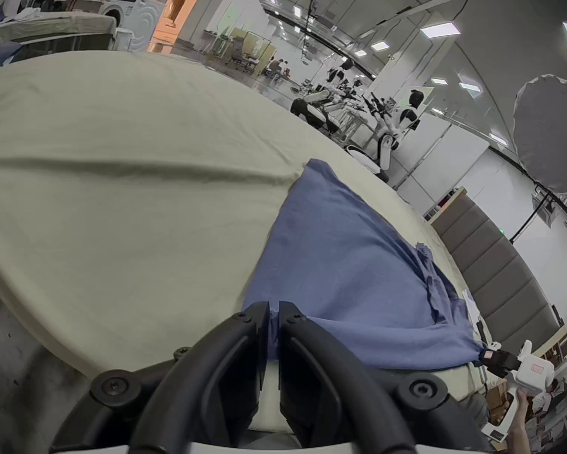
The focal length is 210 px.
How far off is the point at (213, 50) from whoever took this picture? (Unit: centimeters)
498.9 centimeters.
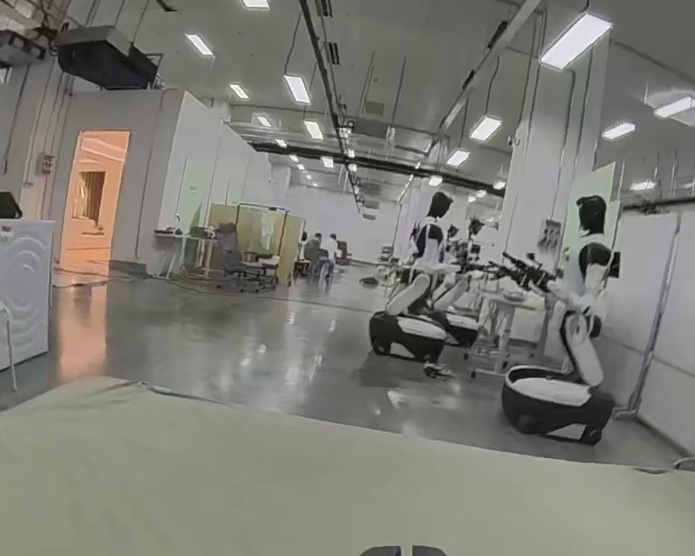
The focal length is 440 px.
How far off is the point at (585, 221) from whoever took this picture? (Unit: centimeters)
253.5 centimeters.
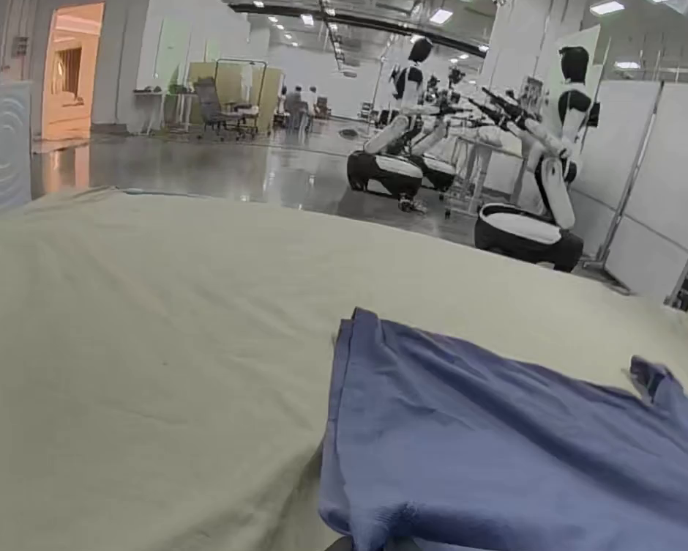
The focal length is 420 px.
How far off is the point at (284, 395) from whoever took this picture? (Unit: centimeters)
37.5 centimeters.
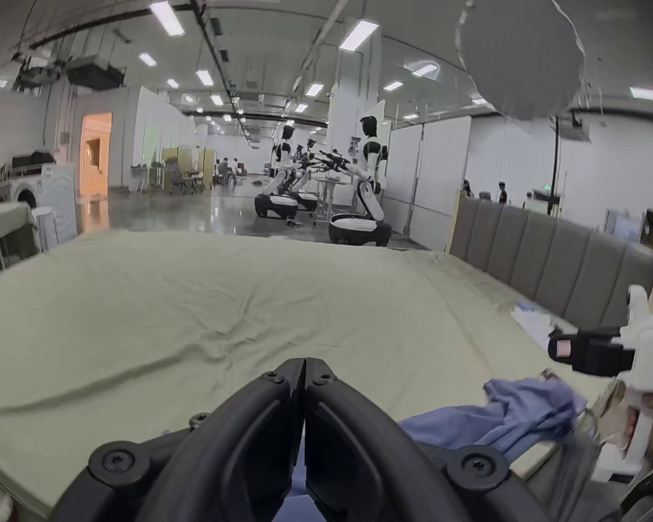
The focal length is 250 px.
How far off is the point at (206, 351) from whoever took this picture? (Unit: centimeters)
38.5 centimeters.
